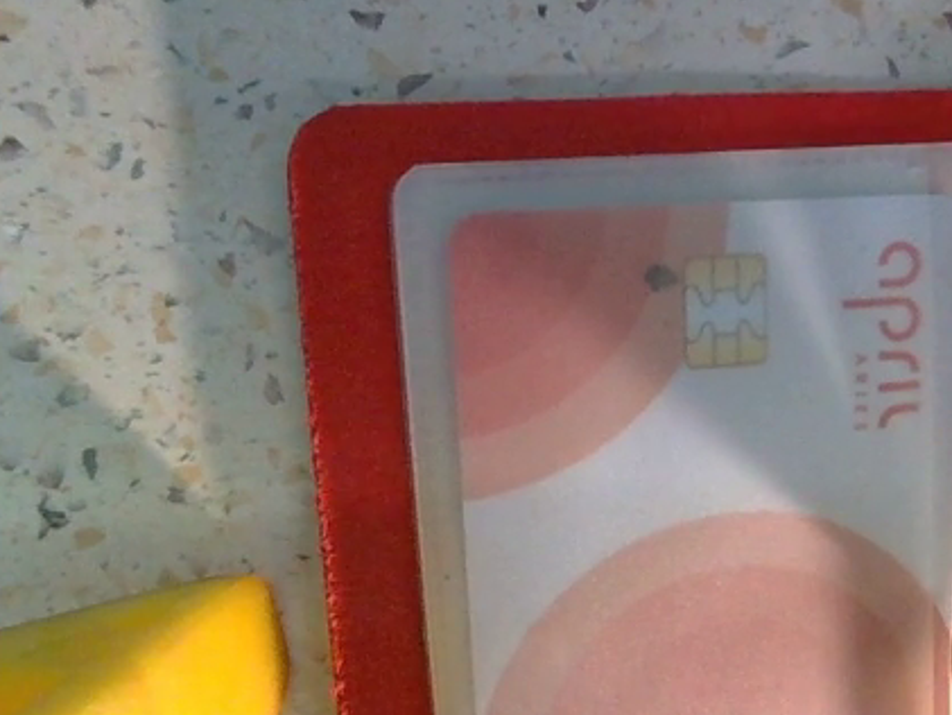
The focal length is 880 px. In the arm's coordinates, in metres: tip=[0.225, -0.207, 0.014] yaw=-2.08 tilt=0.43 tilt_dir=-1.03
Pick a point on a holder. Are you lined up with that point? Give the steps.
Holder: at (362, 507)
Going straight down, the gripper lands at: (611, 623)
Error right in the picture ≈ -0.025 m
Error up in the picture ≈ 0.014 m
Picture right, in the arm's axes = (cos(yaw), sin(yaw)) = (cos(-2.08), sin(-2.08)) = (-0.487, -0.873)
Picture up, in the arm's axes = (-sin(yaw), cos(yaw)) = (0.873, -0.487)
Move = error right × picture right + error up × picture up = -0.025 × (-0.487, -0.873) + 0.014 × (0.873, -0.487) = (0.024, 0.015) m
Goal = tip + move = (0.225, -0.207) + (0.024, 0.015) = (0.249, -0.192) m
Length of the move = √(0.024² + 0.015²) = 0.028 m
Lined up (within 0.02 m)? 0.028 ≥ 0.02, so no
